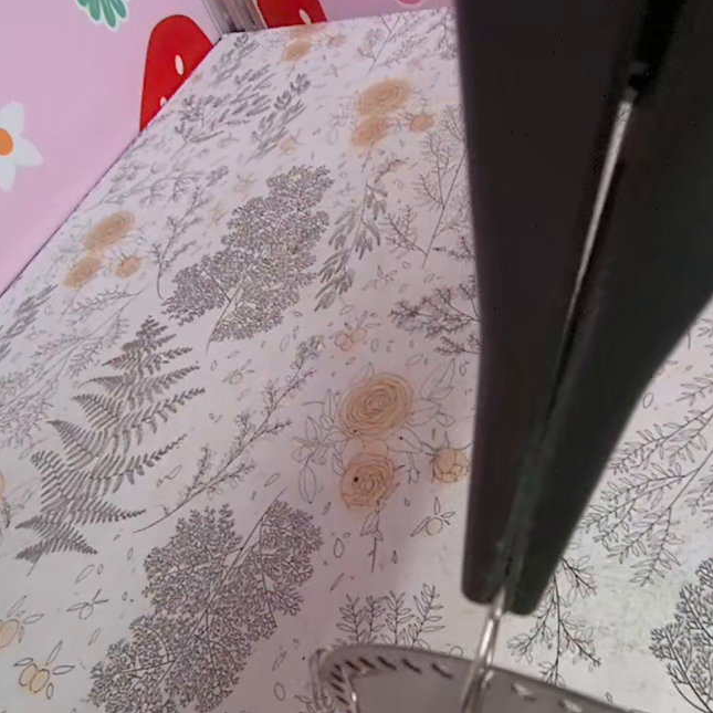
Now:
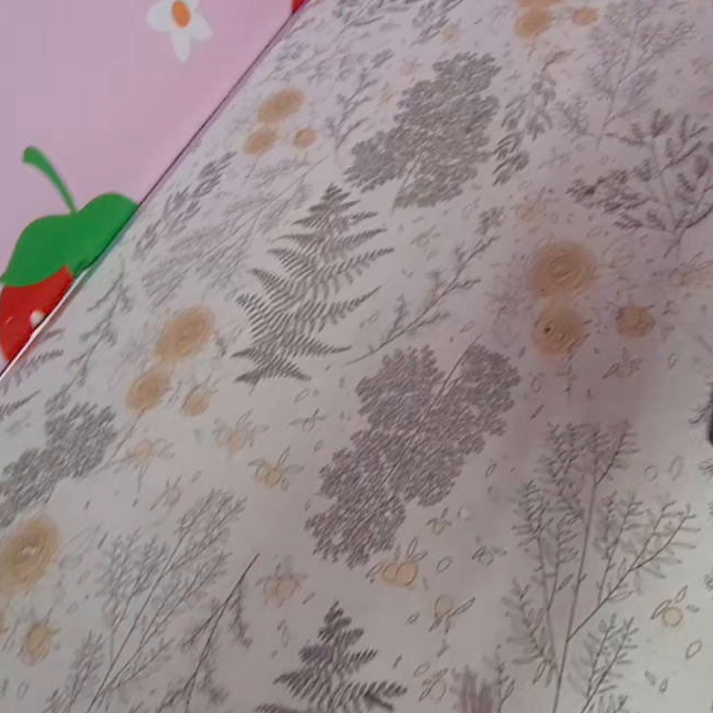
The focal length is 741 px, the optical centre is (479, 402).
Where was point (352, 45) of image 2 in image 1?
[189, 163]
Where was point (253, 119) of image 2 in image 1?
[79, 248]
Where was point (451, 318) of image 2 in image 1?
[256, 470]
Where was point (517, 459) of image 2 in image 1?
[310, 644]
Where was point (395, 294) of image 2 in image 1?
[199, 443]
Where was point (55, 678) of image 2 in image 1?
out of view
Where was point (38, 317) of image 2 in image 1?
out of view
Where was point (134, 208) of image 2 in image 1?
out of view
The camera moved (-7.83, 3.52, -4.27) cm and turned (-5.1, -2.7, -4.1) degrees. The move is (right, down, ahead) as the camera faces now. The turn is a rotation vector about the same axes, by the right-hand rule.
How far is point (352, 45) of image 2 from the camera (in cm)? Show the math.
Match in image 1: (189, 163)
Lens distortion: small, but non-square pixels can throw off triangulation
Depth ≈ 60.5 cm
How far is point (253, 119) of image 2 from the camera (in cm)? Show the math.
Match in image 1: (79, 248)
Lens distortion: small, but non-square pixels can throw off triangulation
Depth ≈ 58.3 cm
